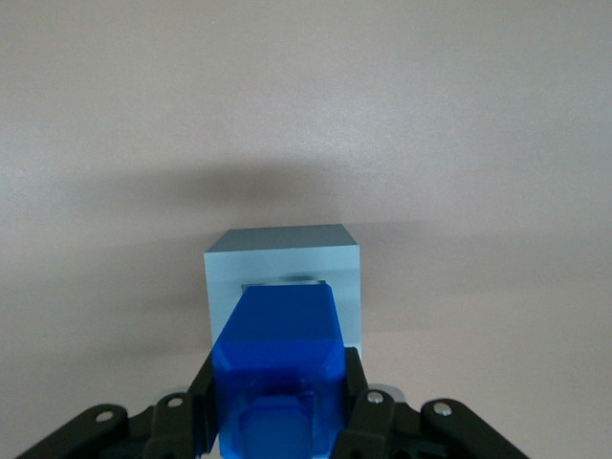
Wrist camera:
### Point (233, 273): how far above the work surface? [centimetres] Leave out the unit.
7.9

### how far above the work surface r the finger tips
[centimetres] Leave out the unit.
14.6

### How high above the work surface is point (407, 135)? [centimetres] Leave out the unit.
0.0

